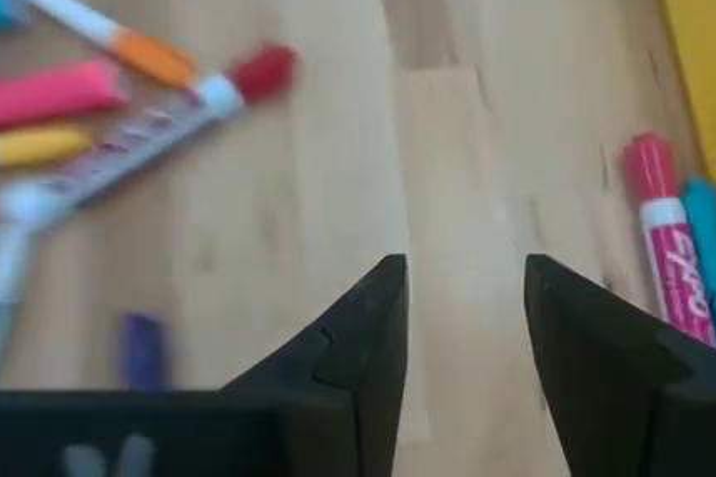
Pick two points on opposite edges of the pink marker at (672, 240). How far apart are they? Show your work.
Actual size ≈ 1.7 cm
Edges: (648, 247), (692, 236)
Apparent size = √((692 - 648)² + (247 - 236)²) = 45 px
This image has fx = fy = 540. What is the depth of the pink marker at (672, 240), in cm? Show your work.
Depth = focal length × actual size / apparent size = 540 × 1.7 / 45 = 20.4 cm
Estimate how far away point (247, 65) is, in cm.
22.2
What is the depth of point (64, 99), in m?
0.213
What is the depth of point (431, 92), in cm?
23.8
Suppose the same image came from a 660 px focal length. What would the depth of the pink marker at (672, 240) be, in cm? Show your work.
Depth = focal length × actual size / apparent size = 660 × 1.7 / 45 = 24.9 cm
